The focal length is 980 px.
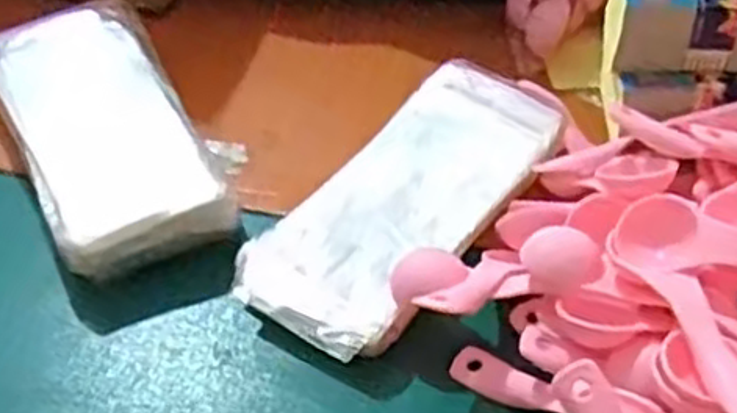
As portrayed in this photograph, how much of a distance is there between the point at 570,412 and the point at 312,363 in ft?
0.427

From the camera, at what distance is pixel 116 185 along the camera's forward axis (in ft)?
1.588

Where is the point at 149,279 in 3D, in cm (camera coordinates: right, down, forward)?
(-10.7, 3.6, 48.0)

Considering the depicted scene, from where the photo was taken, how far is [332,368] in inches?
17.97

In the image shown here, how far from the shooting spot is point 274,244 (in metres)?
0.489

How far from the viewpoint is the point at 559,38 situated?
602 mm

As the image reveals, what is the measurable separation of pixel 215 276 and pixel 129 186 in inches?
2.37

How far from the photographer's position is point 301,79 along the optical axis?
1.978 feet

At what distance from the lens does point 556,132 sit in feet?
1.734

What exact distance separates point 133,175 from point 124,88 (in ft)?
0.210

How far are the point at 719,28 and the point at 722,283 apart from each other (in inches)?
5.20

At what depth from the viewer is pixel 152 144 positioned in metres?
0.502

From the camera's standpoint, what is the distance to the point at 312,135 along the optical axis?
578 millimetres

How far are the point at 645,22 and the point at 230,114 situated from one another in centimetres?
23.7

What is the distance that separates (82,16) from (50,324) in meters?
0.194

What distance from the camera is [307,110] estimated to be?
58.9 centimetres

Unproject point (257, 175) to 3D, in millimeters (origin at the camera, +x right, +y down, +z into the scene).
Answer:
(-61, -16, 546)

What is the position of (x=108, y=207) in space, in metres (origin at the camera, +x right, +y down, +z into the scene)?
(-0.125, 0.001, 0.477)
